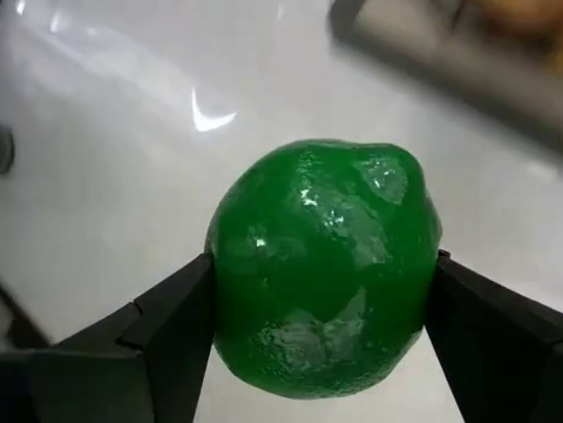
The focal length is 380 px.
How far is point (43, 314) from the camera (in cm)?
45.0
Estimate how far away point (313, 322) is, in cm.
8.7
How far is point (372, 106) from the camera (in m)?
0.284
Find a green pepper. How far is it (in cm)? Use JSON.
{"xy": [324, 235], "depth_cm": 8.4}
